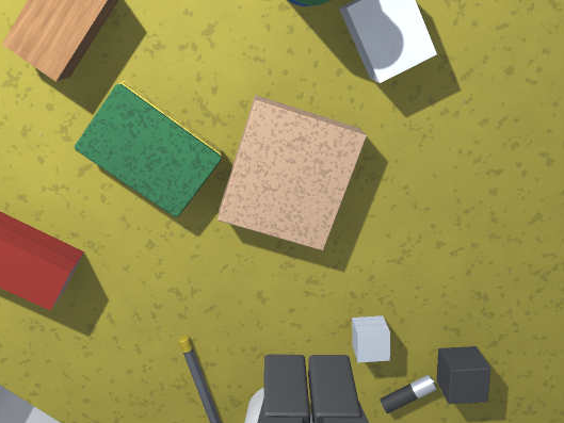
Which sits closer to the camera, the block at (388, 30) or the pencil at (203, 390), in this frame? The block
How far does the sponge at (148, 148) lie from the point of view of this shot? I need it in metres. 0.412 metres
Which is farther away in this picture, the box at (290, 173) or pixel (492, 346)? Pixel (492, 346)
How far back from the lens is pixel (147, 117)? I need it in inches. 15.9 inches
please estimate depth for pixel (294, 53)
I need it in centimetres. 42.0 centimetres
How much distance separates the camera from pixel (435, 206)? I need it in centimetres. 46.7 centimetres
